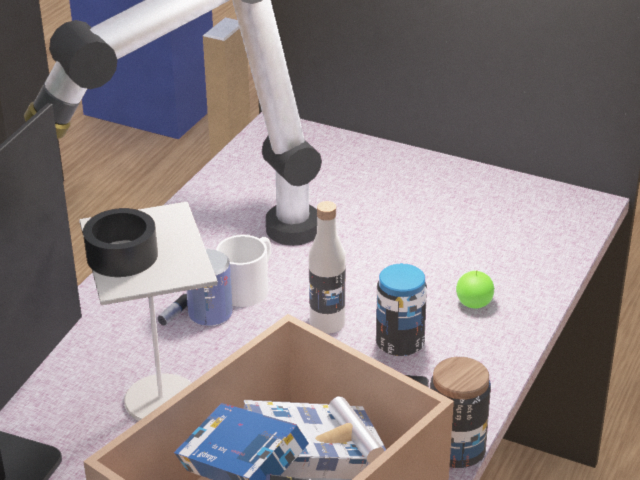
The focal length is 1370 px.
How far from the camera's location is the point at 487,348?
2209mm

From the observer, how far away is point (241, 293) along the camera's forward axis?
90.08 inches

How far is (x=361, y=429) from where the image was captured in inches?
72.43

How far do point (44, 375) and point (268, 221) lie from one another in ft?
1.682

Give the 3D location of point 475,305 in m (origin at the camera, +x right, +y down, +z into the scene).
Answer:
(0.258, 0.109, 2.269)

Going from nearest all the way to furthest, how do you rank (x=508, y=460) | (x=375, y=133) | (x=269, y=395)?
(x=269, y=395) < (x=375, y=133) < (x=508, y=460)

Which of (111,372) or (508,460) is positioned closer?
(111,372)

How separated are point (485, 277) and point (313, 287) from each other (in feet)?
0.965

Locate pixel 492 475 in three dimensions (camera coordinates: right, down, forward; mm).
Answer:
(372, 508, 2945)

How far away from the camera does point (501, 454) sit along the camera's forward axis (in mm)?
2998

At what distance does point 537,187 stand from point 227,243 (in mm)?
645

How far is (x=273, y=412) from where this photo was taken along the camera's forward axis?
6.113 feet

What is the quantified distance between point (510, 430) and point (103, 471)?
1.449m

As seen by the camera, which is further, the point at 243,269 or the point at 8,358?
the point at 243,269

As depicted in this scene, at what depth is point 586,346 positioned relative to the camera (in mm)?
2794

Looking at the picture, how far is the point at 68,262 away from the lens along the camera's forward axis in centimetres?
206.4

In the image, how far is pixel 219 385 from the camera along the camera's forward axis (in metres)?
1.923
